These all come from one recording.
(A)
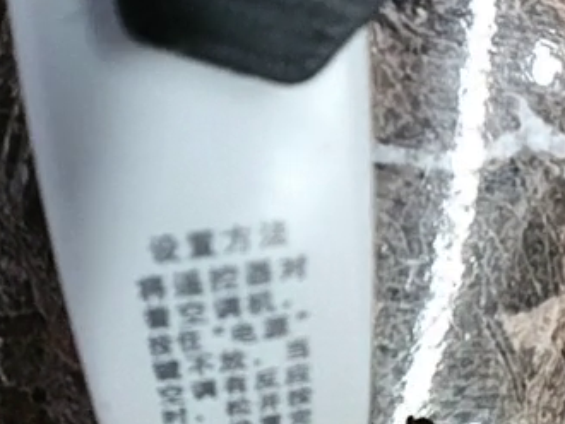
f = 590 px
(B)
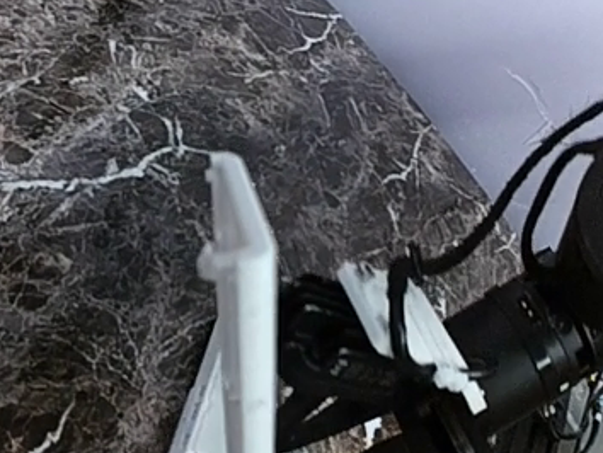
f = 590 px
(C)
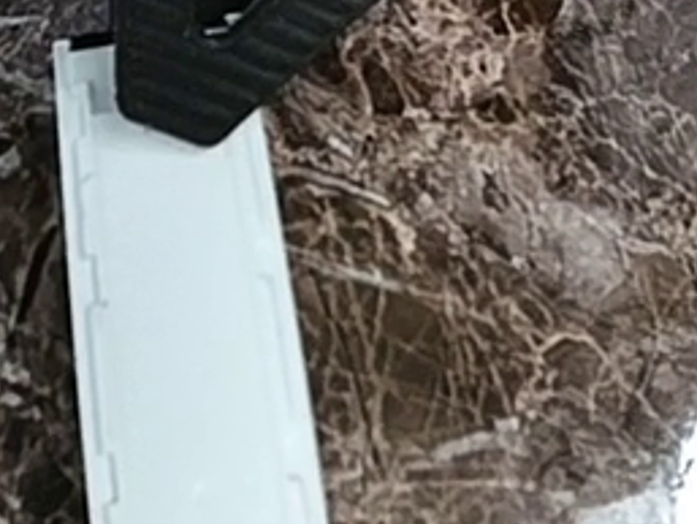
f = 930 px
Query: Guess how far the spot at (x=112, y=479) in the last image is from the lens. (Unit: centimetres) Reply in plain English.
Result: Estimated at 10.9 cm.
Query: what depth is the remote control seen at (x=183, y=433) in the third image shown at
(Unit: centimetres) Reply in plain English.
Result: Approximately 11.2 cm.
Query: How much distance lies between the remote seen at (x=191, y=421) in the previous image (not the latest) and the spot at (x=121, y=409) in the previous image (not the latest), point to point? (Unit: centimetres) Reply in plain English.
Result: approx 3.3 cm
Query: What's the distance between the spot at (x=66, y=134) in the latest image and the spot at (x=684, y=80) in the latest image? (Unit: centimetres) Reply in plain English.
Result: I get 11.2 cm.
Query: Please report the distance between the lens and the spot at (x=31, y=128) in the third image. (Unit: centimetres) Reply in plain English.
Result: Its depth is about 15.2 cm.
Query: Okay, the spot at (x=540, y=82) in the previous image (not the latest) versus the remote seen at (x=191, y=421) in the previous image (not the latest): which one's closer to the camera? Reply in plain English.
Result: the remote seen at (x=191, y=421) in the previous image (not the latest)
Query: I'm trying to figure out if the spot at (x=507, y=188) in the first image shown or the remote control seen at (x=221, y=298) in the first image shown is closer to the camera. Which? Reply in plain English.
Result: Should be the remote control seen at (x=221, y=298) in the first image shown.
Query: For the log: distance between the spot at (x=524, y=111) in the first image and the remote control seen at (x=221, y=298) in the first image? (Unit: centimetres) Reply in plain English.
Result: About 8.7 cm.
